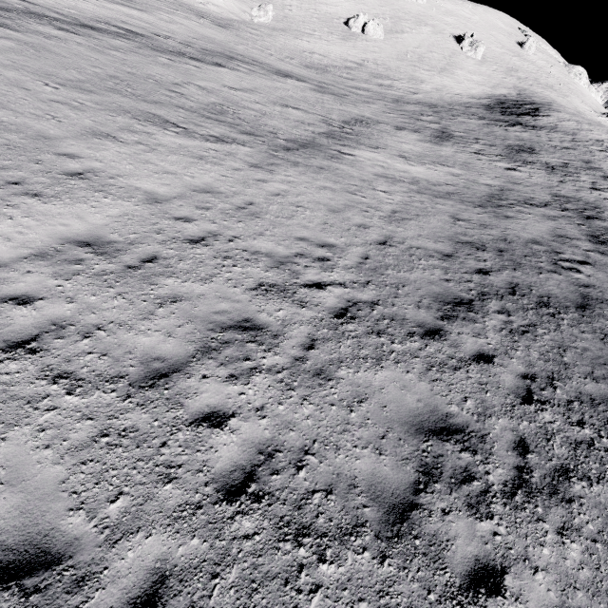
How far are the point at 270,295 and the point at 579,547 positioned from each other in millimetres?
6447

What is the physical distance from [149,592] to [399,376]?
15.6ft

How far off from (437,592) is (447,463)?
167cm

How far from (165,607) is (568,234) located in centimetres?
1815

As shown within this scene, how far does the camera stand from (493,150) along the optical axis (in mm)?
24891

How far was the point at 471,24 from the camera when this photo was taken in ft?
248

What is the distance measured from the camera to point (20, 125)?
9227 mm

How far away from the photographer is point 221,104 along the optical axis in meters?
16.4

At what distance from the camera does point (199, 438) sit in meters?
4.41

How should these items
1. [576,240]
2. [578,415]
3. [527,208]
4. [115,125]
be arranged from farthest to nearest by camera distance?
[527,208] → [576,240] → [115,125] → [578,415]

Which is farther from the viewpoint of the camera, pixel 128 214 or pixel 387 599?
pixel 128 214

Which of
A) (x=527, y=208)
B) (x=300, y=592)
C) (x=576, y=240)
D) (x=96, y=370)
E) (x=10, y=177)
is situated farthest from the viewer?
(x=527, y=208)

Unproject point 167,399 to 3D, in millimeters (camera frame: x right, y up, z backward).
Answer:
(-2114, -1481, -4715)

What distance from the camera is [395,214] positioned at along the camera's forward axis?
1202 cm

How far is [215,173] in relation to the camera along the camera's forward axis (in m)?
10.8

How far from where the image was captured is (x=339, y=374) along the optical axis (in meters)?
5.75

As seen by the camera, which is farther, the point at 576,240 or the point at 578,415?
the point at 576,240

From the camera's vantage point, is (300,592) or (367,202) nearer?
(300,592)

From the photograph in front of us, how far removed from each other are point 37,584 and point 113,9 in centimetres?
4201

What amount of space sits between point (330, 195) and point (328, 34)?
62884 mm

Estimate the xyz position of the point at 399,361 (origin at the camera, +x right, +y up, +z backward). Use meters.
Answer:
(1.97, -1.19, -6.27)

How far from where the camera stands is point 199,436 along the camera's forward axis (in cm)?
443

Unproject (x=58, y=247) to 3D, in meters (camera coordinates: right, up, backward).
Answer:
(-5.26, 1.21, -6.51)
